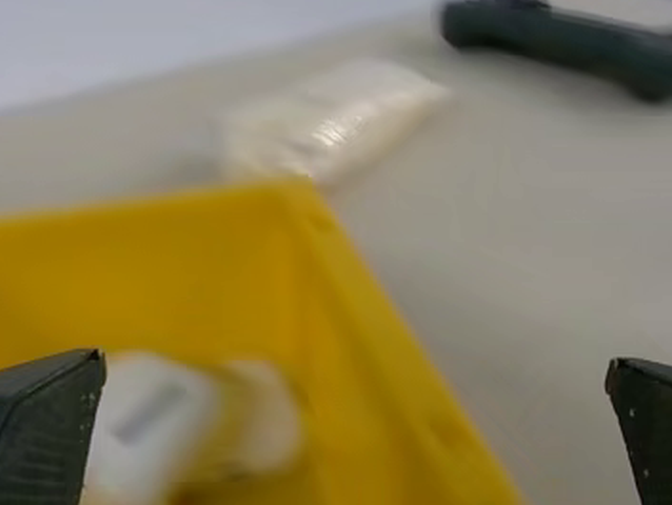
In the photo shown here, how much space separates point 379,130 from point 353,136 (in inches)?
1.01

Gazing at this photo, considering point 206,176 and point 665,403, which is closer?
point 665,403

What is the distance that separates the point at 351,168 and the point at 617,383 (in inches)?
13.94

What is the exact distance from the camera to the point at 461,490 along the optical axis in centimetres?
14.0

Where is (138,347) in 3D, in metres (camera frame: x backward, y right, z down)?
(-0.254, -0.068, 0.033)

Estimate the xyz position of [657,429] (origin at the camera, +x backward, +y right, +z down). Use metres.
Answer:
(-0.088, 0.038, 0.021)

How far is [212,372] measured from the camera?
9.07 inches

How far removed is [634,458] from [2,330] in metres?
0.208

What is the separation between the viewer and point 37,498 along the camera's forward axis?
0.073 meters

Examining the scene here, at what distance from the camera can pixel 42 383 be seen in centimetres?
8.0

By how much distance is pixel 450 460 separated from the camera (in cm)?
14.7

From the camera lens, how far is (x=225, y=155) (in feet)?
1.364

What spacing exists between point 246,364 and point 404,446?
9.9 centimetres

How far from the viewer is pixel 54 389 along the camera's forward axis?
0.081 meters

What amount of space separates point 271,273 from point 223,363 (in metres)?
0.035

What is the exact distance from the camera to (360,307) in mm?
193

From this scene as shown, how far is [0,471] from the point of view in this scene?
0.064 m

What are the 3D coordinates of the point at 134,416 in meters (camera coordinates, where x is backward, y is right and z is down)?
(-0.207, -0.057, 0.046)

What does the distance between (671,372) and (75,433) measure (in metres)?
0.071
